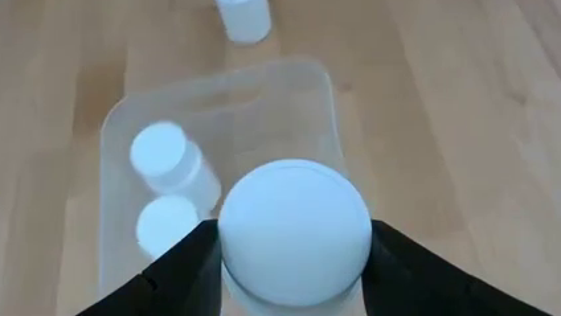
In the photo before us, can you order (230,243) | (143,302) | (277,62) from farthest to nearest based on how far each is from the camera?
(277,62), (230,243), (143,302)

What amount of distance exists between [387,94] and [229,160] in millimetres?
126

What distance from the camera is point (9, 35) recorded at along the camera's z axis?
1.286 ft

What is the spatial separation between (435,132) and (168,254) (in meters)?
0.263

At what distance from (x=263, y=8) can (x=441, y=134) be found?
165mm

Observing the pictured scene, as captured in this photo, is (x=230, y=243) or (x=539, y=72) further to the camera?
(x=539, y=72)

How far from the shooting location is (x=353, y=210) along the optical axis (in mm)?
98

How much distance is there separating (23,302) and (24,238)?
4.7cm

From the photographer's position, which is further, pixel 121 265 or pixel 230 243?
pixel 121 265

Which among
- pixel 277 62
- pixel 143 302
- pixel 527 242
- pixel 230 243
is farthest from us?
pixel 277 62

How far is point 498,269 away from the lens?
26.6 centimetres

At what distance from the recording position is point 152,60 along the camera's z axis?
365 mm

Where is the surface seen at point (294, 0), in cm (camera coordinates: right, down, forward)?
(1.1, -13.8, 38.0)

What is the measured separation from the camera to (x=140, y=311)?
6.1 centimetres

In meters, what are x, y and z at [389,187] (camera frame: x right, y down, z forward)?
(0.072, 0.020, 0.294)

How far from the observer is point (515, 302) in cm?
6.8

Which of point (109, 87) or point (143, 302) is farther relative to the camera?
point (109, 87)

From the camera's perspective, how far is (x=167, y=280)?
0.232ft

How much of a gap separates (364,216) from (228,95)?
0.843 feet

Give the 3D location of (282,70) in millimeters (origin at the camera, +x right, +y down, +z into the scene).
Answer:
(0, -70, 347)

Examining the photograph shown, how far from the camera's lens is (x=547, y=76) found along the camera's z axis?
32.0cm

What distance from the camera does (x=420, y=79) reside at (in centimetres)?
32.9

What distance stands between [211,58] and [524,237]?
0.855 ft
